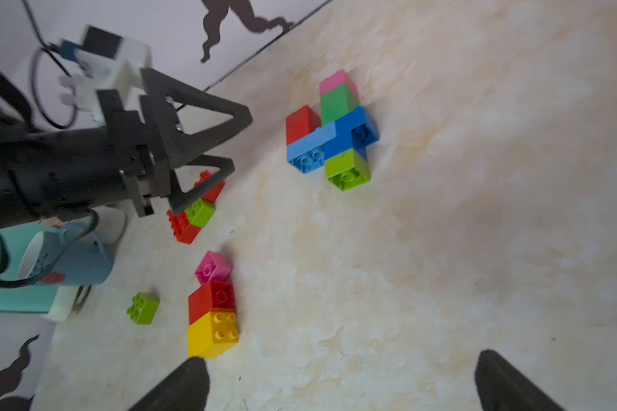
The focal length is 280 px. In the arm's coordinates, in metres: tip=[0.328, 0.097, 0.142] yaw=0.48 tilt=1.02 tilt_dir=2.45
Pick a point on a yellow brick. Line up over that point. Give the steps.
Yellow brick: at (212, 334)
Spot straight below the gripper: (444, 362)
Offset right in the picture ≈ -0.218 m
Offset up in the picture ≈ 0.021 m
Picture right, in the arm's axes = (cos(yaw), sin(yaw)) = (cos(0.48), sin(0.48)) = (0.887, 0.462)
Picture up, in the arm's axes = (-sin(yaw), cos(yaw)) = (-0.462, 0.887)
Move = offset right × picture right + offset up × picture up = -0.218 × (0.887, 0.462) + 0.021 × (-0.462, 0.887) = (-0.203, -0.082) m
Goal = tip + move = (0.328, 0.097) + (-0.203, -0.082) = (0.125, 0.015) m
Length of the move = √((-0.203)² + (-0.082)²) = 0.219 m
Lined up to begin with (within 0.02 m)? 0.219 ≥ 0.02, so no
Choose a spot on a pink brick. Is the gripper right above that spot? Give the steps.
Pink brick: at (212, 270)
Spot straight below the gripper: (444, 362)
Offset right in the picture ≈ -0.252 m
Offset up in the picture ≈ 0.088 m
Picture right, in the arm's axes = (cos(yaw), sin(yaw)) = (cos(0.48), sin(0.48)) = (0.887, 0.462)
Picture up, in the arm's axes = (-sin(yaw), cos(yaw)) = (-0.462, 0.887)
Move = offset right × picture right + offset up × picture up = -0.252 × (0.887, 0.462) + 0.088 × (-0.462, 0.887) = (-0.264, -0.038) m
Goal = tip + move = (0.328, 0.097) + (-0.264, -0.038) = (0.064, 0.059) m
Length of the move = √((-0.264)² + (-0.038)²) = 0.267 m
Lined up (within 0.02 m)? 0.267 ≥ 0.02, so no
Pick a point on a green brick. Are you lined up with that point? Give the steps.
Green brick: at (348, 173)
Spot straight below the gripper: (444, 362)
Offset right in the picture ≈ -0.061 m
Offset up in the picture ≈ 0.151 m
Picture right, in the arm's axes = (cos(yaw), sin(yaw)) = (cos(0.48), sin(0.48)) = (0.887, 0.462)
Picture up, in the arm's axes = (-sin(yaw), cos(yaw)) = (-0.462, 0.887)
Move = offset right × picture right + offset up × picture up = -0.061 × (0.887, 0.462) + 0.151 × (-0.462, 0.887) = (-0.124, 0.106) m
Goal = tip + move = (0.328, 0.097) + (-0.124, 0.106) = (0.204, 0.203) m
Length of the move = √((-0.124)² + 0.106²) = 0.163 m
Lined up (within 0.02 m)? 0.163 ≥ 0.02, so no
